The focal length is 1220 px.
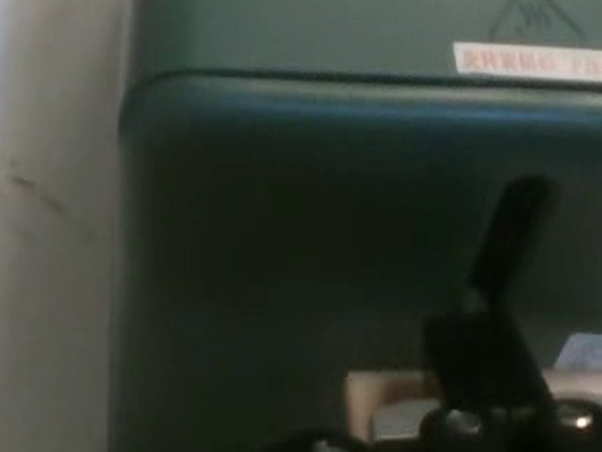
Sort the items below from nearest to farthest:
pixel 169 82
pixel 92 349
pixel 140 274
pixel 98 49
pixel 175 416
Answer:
1. pixel 169 82
2. pixel 140 274
3. pixel 175 416
4. pixel 92 349
5. pixel 98 49

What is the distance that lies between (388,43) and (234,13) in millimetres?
23

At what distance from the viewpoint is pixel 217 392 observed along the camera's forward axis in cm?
23.6

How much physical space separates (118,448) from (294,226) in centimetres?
9.4

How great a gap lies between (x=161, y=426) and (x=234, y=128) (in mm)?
93

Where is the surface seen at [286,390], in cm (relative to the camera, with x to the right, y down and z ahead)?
(-0.3, 3.1, 23.6)

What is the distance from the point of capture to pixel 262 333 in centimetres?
21.8

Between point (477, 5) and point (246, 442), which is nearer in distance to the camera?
point (477, 5)

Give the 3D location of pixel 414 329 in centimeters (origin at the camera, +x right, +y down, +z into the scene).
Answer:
(2.0, 1.8, 21.9)

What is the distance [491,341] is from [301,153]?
0.038m

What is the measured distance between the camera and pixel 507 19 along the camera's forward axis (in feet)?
0.611

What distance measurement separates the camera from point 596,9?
19.0 centimetres

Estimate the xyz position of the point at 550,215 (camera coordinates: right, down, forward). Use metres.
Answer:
(0.039, -0.002, 0.193)

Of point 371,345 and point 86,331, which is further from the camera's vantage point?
point 86,331

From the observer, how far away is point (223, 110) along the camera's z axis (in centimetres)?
17.4

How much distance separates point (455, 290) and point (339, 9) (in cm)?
5.5

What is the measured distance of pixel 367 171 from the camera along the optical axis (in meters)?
0.181

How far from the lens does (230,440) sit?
25.3 cm

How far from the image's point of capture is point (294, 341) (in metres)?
0.221

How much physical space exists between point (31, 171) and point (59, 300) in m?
0.046

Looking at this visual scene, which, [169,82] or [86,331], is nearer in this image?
[169,82]

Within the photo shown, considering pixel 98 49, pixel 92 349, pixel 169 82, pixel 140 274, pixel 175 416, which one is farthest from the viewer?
pixel 98 49

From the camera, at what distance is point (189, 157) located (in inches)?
6.99
